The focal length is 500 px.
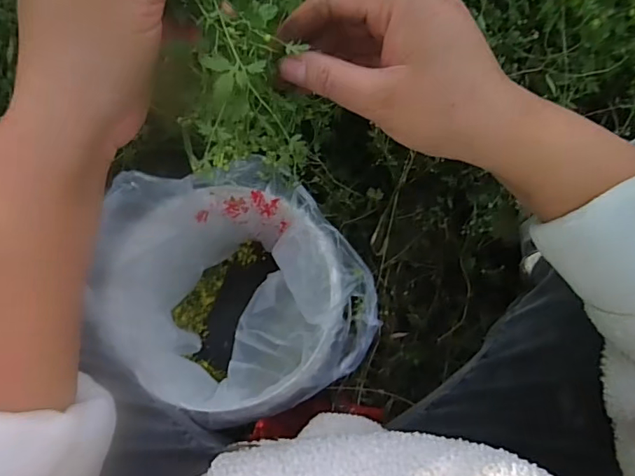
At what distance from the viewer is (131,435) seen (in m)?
0.36

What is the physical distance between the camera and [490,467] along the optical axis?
203 mm

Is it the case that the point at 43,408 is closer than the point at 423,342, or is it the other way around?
the point at 43,408

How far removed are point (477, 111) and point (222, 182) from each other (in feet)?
1.10

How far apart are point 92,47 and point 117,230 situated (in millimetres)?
300

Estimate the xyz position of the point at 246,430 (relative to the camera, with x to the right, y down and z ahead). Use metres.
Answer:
(-0.088, 0.239, 0.615)

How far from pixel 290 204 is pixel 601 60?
41.9 centimetres

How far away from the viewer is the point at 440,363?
642mm

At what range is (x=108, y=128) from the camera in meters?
0.22

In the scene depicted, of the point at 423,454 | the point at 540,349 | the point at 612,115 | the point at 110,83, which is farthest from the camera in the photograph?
the point at 612,115

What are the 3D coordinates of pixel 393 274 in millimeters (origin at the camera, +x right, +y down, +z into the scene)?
(106, 50, 688)

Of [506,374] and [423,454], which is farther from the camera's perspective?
[506,374]

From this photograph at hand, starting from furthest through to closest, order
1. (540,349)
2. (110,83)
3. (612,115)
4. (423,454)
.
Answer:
(612,115) > (540,349) > (423,454) > (110,83)

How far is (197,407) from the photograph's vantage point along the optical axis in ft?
1.49

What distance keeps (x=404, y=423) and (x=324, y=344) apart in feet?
0.34

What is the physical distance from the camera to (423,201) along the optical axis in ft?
2.04

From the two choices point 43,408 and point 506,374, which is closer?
point 43,408

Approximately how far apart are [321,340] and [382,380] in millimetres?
198

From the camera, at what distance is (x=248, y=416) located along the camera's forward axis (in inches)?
18.11

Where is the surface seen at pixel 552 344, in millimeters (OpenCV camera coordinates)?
(166, 75, 351)

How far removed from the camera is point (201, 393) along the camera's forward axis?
1.554 ft

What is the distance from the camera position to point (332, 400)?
0.59 m

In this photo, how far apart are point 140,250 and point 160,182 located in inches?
2.65
